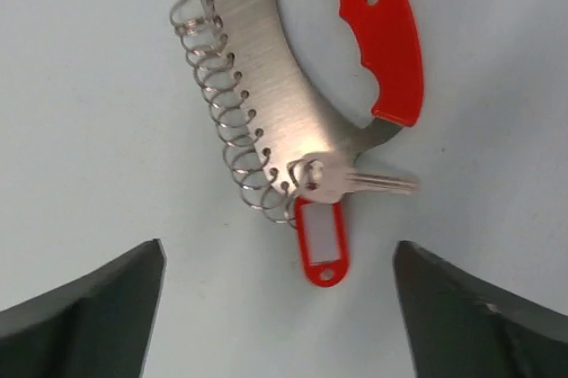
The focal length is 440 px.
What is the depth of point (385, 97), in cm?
19.1
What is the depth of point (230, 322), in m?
0.227
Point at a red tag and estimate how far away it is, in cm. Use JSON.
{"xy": [320, 226], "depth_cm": 20.6}
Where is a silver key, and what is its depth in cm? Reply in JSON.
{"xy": [330, 178], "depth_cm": 20.4}
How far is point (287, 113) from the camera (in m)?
0.208
